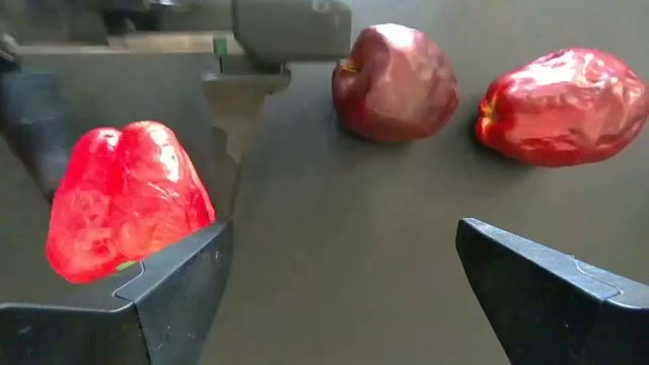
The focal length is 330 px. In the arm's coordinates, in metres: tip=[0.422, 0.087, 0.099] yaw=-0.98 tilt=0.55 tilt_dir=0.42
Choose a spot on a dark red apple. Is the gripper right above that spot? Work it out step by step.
Dark red apple: pixel (392, 80)
Spot straight below the gripper: (322, 241)
Error right in the picture ≈ 0.033 m
Error up in the picture ≈ 0.089 m
Picture right, in the arm's axes = (cos(yaw), sin(yaw)) = (cos(-0.98), sin(-0.98)) = (0.557, -0.830)
Picture up, in the arm's axes = (-sin(yaw), cos(yaw)) = (0.830, 0.557)
Move = error right × picture right + error up × picture up = 0.033 × (0.557, -0.830) + 0.089 × (0.830, 0.557) = (0.092, 0.022) m
New position = tip + move = (0.422, 0.087) + (0.092, 0.022) = (0.514, 0.109) m
Distance to move = √(0.092² + 0.022²) = 0.095 m
Lined up (within 0.02 m)? 0.095 ≥ 0.02, so no
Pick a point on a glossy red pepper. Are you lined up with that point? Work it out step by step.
Glossy red pepper: pixel (564, 106)
Spot straight below the gripper: (322, 241)
Error right in the picture ≈ 0.138 m
Error up in the picture ≈ 0.080 m
Picture right, in the arm's axes = (cos(yaw), sin(yaw)) = (cos(-0.98), sin(-0.98)) = (0.557, -0.830)
Picture up, in the arm's axes = (-sin(yaw), cos(yaw)) = (0.830, 0.557)
Move = error right × picture right + error up × picture up = 0.138 × (0.557, -0.830) + 0.080 × (0.830, 0.557) = (0.143, -0.070) m
New position = tip + move = (0.422, 0.087) + (0.143, -0.070) = (0.565, 0.017) m
Distance to move = √(0.143² + (-0.070)²) = 0.159 m
Lined up (within 0.02 m)? 0.159 ≥ 0.02, so no
